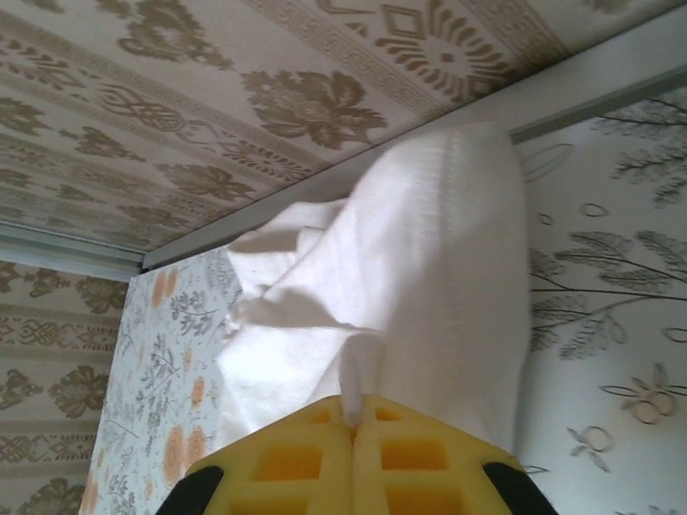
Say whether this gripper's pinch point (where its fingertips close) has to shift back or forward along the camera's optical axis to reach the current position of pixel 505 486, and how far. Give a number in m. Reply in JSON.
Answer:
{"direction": "back", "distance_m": 0.036}

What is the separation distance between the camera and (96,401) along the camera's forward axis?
57.0cm

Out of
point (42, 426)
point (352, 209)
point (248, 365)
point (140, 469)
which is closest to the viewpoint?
point (352, 209)

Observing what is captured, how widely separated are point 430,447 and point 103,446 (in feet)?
1.71

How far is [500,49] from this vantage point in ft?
0.49

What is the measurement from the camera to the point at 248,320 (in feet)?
0.60

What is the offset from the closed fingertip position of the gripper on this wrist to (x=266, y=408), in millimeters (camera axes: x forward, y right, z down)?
(84, -35, 29)

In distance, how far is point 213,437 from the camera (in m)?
0.26

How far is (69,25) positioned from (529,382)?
21.0 centimetres

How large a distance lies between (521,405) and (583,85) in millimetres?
99

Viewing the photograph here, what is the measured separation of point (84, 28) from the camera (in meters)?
0.17

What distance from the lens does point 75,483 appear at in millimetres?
545

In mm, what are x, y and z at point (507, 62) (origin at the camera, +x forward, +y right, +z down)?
(156, 60, -73)

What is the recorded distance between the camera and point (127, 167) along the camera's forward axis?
0.996 ft

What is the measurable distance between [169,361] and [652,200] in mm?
354

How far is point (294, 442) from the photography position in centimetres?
7.1

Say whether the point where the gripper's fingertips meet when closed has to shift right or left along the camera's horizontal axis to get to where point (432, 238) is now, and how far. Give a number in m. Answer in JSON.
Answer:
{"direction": "right", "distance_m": 0.021}

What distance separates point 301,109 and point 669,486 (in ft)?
0.63

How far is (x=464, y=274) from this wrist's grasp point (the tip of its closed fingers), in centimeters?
4.6

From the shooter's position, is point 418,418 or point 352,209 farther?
point 352,209

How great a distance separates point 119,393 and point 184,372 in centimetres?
20.3

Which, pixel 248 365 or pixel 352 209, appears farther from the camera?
pixel 248 365

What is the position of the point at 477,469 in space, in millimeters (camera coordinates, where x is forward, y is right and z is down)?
(61, 19, 31)

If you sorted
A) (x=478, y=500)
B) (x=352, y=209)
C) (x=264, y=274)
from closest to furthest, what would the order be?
(x=478, y=500) < (x=352, y=209) < (x=264, y=274)

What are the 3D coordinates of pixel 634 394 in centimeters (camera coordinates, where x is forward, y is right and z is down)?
(9.6, 6.7, 3.2)

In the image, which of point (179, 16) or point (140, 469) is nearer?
point (179, 16)

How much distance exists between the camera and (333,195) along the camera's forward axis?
0.797 ft
